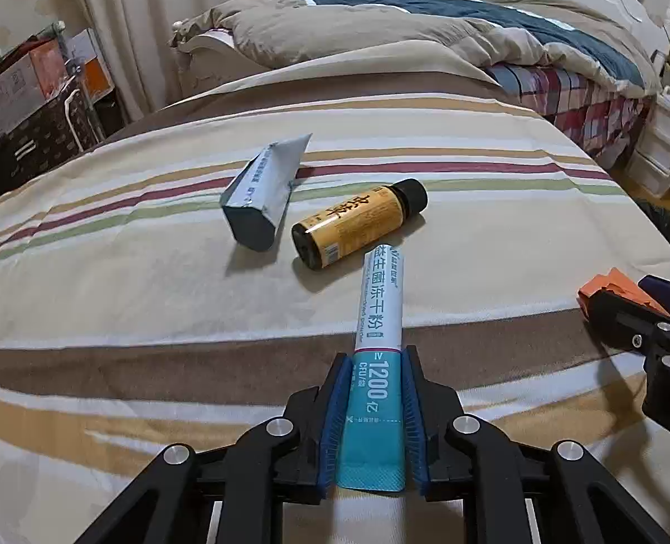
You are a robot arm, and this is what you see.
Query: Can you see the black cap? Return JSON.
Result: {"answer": true}
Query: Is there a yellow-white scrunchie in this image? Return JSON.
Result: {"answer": false}
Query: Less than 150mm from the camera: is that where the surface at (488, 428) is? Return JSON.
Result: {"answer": true}
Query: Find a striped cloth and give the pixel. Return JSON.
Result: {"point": [92, 293]}
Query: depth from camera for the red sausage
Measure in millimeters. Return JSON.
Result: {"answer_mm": null}
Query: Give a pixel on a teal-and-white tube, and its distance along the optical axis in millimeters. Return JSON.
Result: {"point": [382, 304], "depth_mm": 124}
